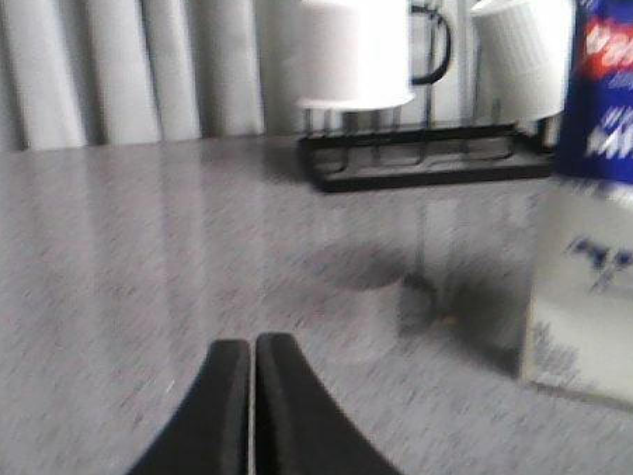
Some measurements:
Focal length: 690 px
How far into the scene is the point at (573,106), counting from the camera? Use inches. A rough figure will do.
Close to 11 in.
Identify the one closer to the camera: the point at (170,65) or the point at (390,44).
The closer one is the point at (390,44).
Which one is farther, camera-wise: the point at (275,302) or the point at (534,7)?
The point at (534,7) is the farther one.
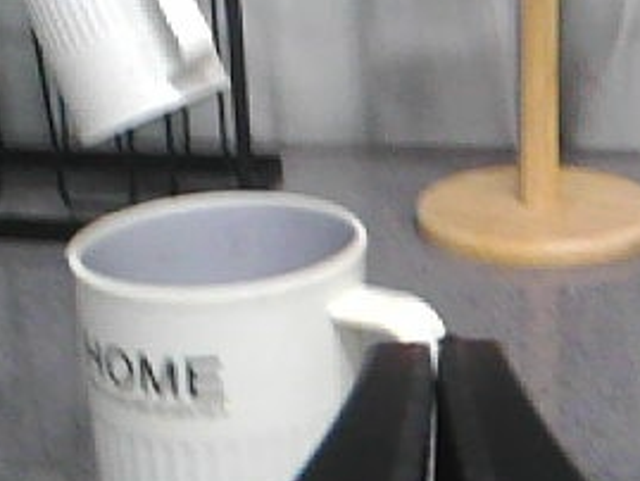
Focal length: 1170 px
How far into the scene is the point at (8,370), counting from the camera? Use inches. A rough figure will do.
Close to 19 in.
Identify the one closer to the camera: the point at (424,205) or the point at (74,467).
The closer one is the point at (74,467).
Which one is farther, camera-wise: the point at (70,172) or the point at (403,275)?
The point at (70,172) is the farther one.
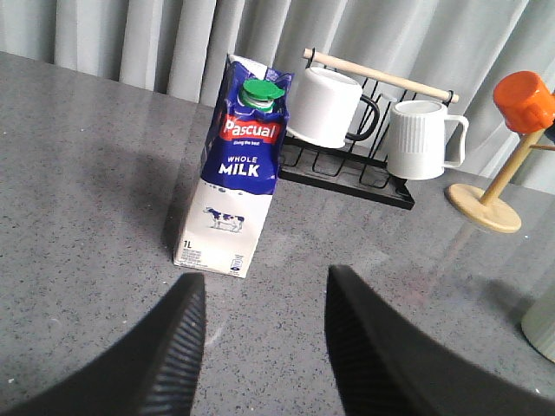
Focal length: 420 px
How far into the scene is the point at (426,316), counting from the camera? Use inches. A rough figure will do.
Close to 19 in.
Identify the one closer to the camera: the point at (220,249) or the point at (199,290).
The closer one is the point at (199,290).
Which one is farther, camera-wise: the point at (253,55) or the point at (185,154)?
The point at (253,55) is the farther one.
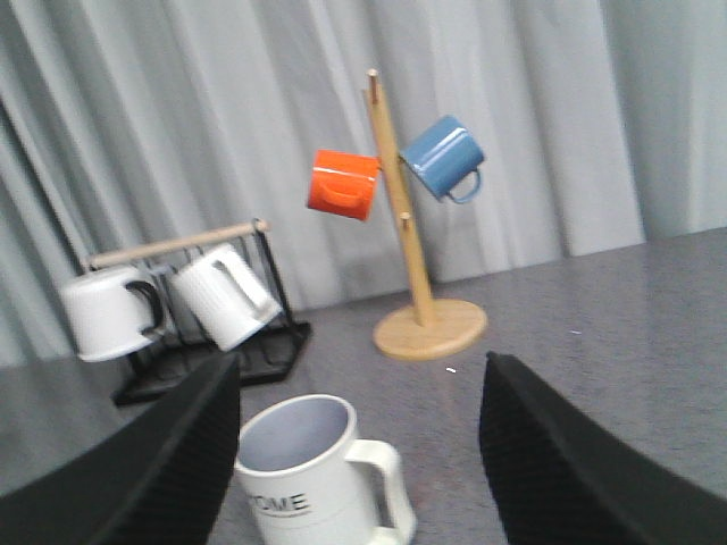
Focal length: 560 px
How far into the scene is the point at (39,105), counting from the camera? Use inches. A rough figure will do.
Close to 32 in.
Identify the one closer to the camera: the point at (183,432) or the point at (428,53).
The closer one is the point at (183,432).
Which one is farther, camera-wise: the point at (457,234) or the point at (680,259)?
The point at (457,234) is the farther one.
